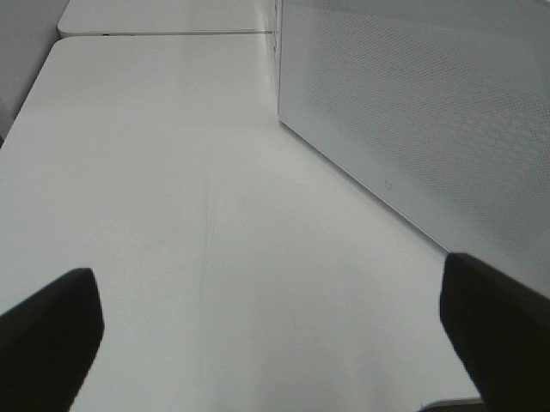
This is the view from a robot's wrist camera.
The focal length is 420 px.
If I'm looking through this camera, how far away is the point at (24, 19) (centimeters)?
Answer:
The point at (24, 19) sits about 59.2 cm away.
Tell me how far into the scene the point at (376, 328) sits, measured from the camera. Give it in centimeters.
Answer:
Roughly 36.0 cm.
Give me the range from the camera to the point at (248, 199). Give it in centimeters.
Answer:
Maybe 45.3 cm.
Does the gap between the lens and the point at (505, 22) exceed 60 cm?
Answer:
no
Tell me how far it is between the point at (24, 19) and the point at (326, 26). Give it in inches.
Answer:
I get 17.6 in.
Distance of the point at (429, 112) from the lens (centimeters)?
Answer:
Around 34.5 cm.
